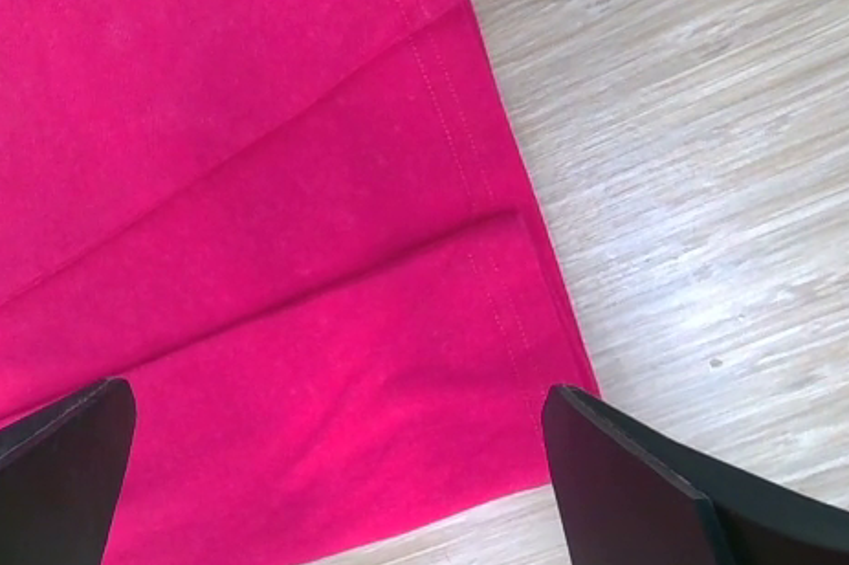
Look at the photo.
> Please report the left/right offset of the red cloth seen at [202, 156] from the gripper.
[a] left: 2.0 in [b] right: 2.0 in
a
> fingertips to the red cloth, forward component along the tool axis only?
[a] 2.3 in [b] 5.3 in [c] 3.5 in [d] 1.5 in
b
